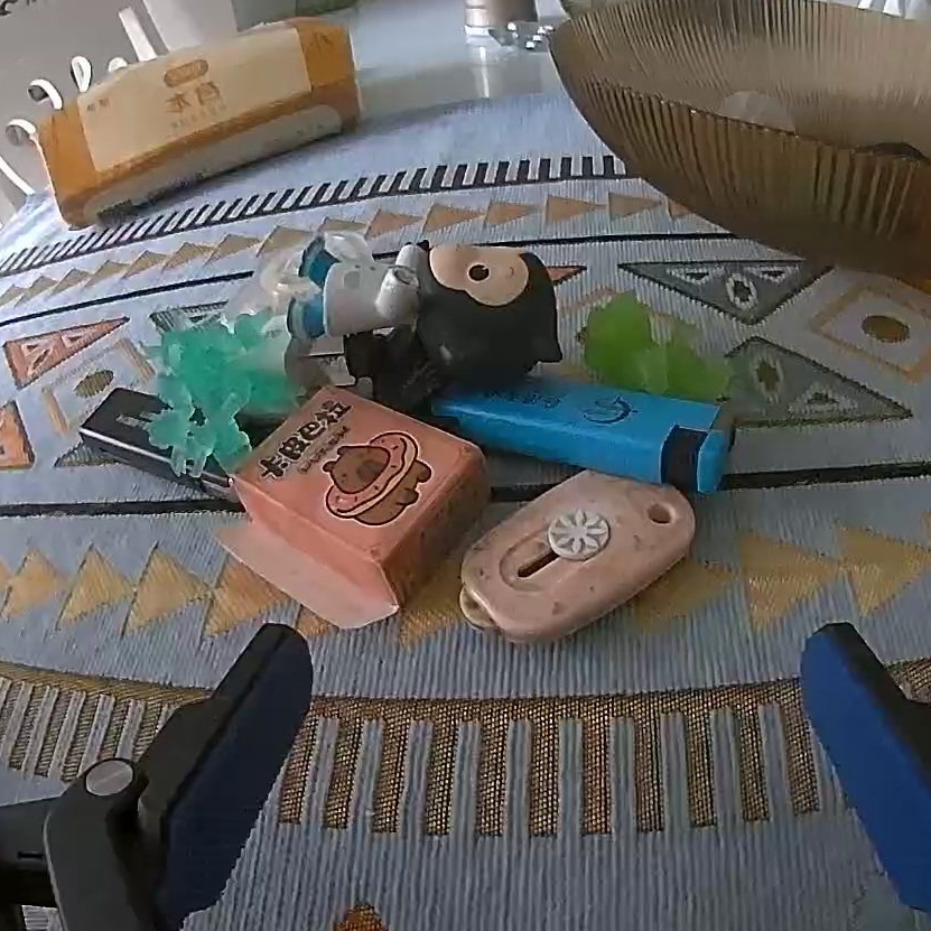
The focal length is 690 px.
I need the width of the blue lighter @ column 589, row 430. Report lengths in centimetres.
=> ~2.3cm.
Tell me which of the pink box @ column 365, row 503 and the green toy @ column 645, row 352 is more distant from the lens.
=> The green toy.
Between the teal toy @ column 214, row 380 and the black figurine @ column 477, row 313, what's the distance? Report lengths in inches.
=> ~2.9in.
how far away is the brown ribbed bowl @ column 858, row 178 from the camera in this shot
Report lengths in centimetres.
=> ~16.2cm.
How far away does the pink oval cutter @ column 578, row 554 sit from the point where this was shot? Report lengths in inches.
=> ~5.8in.
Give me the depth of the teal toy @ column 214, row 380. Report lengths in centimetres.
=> ~16.9cm.
